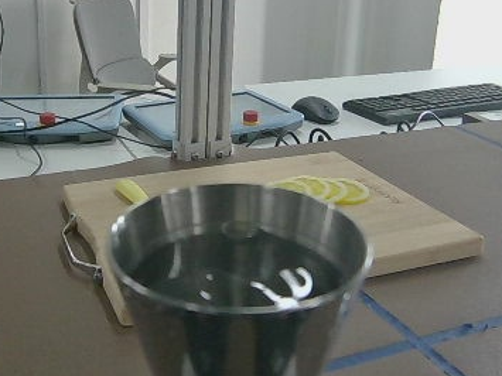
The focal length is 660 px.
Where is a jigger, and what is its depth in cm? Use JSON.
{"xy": [238, 276], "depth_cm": 19.3}
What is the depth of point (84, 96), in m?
1.341
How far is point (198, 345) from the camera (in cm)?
15.4
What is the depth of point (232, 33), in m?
0.752
